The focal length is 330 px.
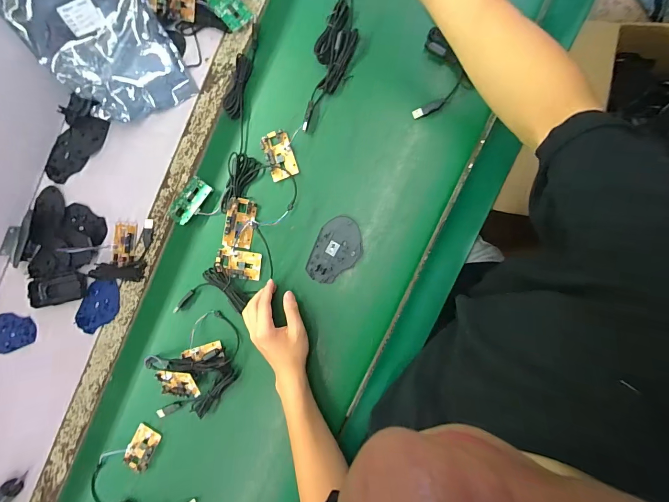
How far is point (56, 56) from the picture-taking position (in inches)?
20.82

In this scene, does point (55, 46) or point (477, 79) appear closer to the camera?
point (477, 79)

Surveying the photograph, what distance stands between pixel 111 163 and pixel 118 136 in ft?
0.162

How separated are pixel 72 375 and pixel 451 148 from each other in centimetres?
80.7

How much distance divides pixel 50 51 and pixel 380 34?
1.727ft

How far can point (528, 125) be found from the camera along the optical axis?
34.2 centimetres

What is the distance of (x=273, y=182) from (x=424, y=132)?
0.247 meters

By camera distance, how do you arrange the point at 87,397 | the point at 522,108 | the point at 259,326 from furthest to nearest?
the point at 87,397 > the point at 259,326 > the point at 522,108

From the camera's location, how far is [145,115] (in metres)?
0.585

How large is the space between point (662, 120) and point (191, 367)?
0.922 meters

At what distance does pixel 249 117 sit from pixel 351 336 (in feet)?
1.303

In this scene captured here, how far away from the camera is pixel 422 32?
494mm

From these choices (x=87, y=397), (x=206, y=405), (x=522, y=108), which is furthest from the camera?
(x=87, y=397)

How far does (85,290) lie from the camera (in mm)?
593

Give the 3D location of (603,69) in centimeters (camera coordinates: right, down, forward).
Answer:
(46.8, -31.5, 57.1)

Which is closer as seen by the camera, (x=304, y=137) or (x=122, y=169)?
(x=304, y=137)

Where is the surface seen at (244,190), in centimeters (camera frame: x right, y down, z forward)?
(-15.0, -10.0, 54.5)

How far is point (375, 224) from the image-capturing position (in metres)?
0.510

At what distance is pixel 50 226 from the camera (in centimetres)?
60.0

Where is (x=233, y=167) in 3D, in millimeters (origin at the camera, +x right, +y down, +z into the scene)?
(-162, -133, 528)

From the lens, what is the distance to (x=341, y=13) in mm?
508

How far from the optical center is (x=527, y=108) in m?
0.336
